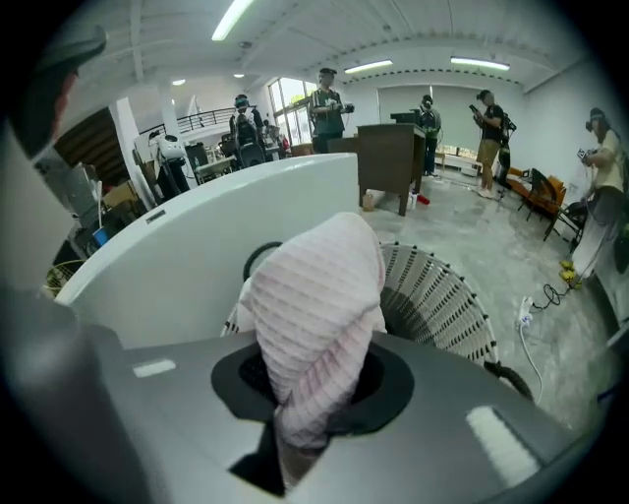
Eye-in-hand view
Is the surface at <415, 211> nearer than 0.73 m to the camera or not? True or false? false
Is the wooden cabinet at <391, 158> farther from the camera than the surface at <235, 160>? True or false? false
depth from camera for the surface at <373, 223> Close to 1167 mm.
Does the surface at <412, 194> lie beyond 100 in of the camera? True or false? false
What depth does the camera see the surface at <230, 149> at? 2635 mm, roughly.
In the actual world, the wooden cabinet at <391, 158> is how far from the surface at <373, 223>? The distance is about 540 mm.
